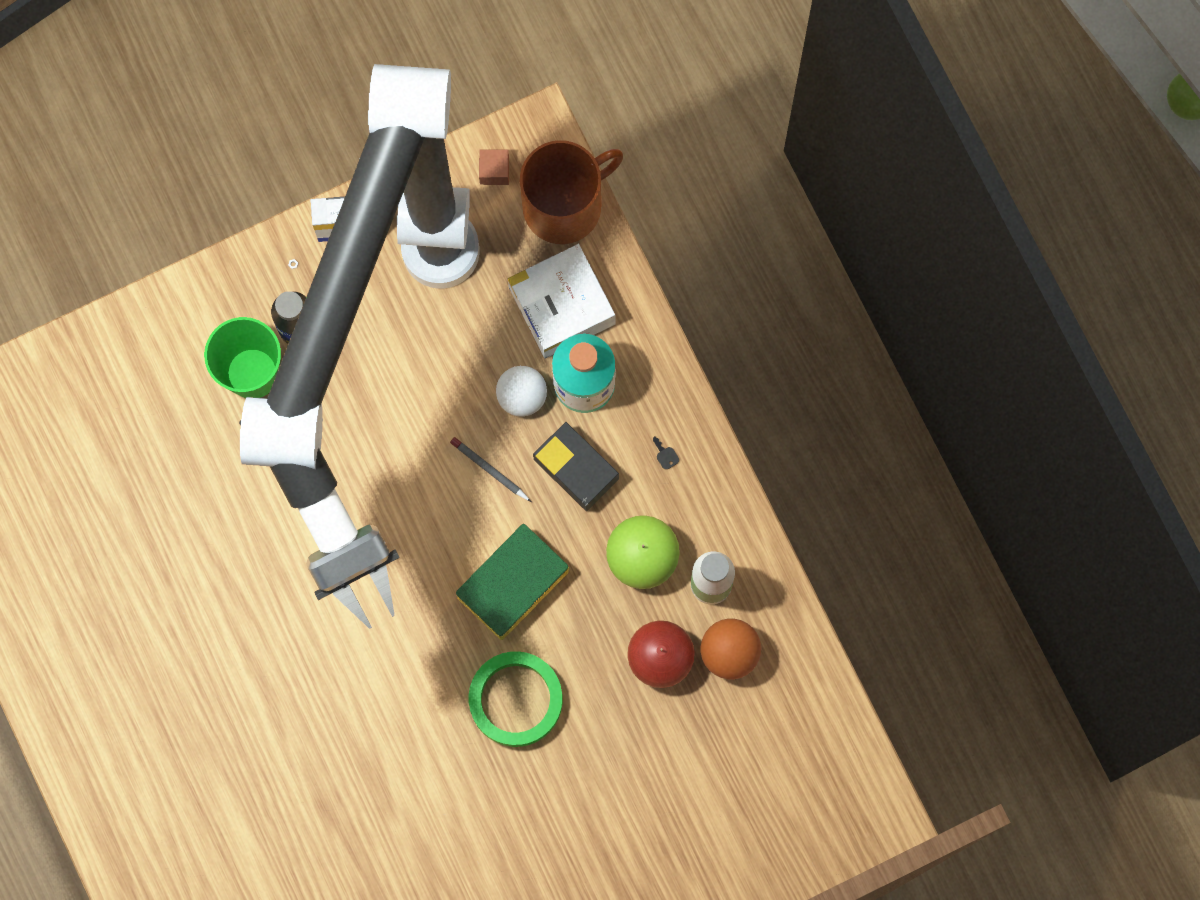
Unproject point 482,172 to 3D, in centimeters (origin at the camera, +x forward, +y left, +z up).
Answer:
(367.4, 13.2, 31.3)

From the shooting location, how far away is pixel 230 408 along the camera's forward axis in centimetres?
365.9

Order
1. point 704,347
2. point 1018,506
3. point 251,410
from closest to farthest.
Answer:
1. point 251,410
2. point 1018,506
3. point 704,347

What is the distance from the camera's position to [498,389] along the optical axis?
362.0cm

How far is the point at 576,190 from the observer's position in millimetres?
3700

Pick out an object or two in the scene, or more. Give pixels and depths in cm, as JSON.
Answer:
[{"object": "cup", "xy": [243, 356], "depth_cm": 366.6}]

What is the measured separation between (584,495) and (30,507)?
2.035 ft

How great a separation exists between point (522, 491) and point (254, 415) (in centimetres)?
54.5

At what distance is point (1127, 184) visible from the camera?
4.59m

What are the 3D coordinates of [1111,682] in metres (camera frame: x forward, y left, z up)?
(4.117, -0.646, -0.294)

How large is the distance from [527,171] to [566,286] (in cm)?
13.5

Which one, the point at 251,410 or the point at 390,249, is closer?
the point at 251,410

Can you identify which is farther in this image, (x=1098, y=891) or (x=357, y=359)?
(x=1098, y=891)

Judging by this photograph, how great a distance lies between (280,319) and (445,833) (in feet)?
1.94

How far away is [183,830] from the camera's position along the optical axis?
11.725 feet

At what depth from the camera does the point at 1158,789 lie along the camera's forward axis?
14.562 feet

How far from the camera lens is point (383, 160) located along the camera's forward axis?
3.11m

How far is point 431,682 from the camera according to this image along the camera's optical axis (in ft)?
11.82
